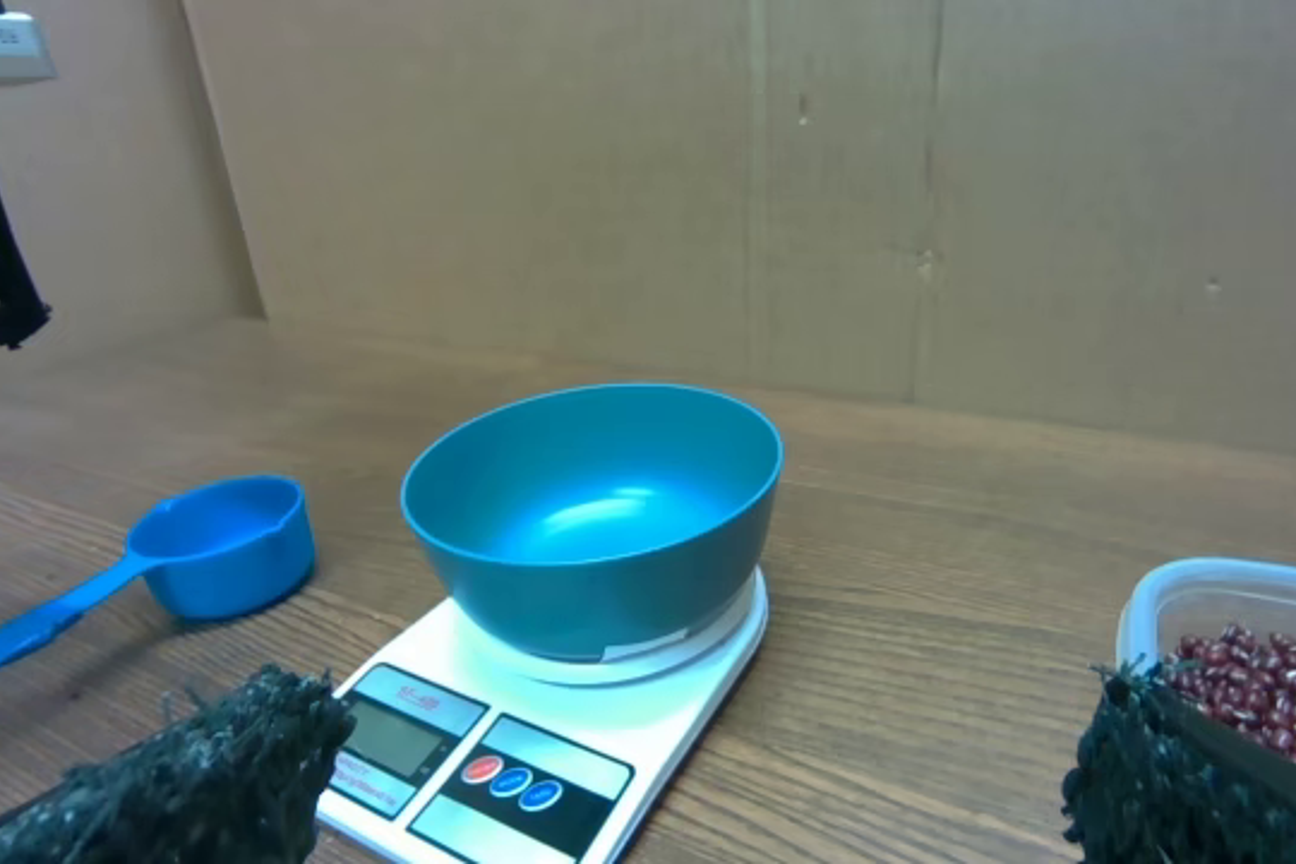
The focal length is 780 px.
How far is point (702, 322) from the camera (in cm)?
69.9
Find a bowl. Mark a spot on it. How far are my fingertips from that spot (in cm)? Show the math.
Where the fingertips would meet: pixel (714, 714), depth: about 9.5 cm
Bowl: pixel (586, 502), depth: about 42.0 cm
Ahead = object depth - fingertip depth = 42.0 - 9.5 = 32.5 cm
Right of the fingertips: about -6.9 cm
Down from the fingertips: about 0.5 cm
Distance = sqrt(ahead^2 + right^2 + down^2) = sqrt(32.5^2 + (-6.9)^2 + 0.5^2) = 33.2 cm
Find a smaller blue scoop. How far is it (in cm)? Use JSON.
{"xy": [229, 584], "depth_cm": 40.7}
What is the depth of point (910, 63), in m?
0.543
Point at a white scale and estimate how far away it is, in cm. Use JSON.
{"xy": [512, 754], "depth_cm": 30.3}
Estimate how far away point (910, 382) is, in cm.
63.5
